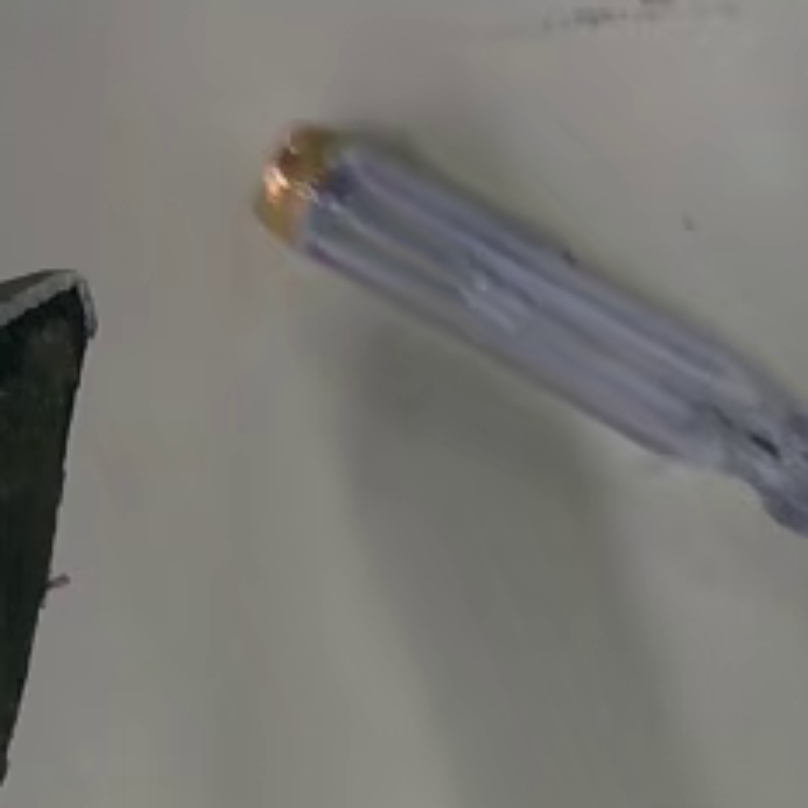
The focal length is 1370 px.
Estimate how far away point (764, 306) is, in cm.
14.7
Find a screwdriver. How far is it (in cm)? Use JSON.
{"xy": [536, 316], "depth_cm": 14.5}
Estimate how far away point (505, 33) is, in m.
0.153
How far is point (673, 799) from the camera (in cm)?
13.3
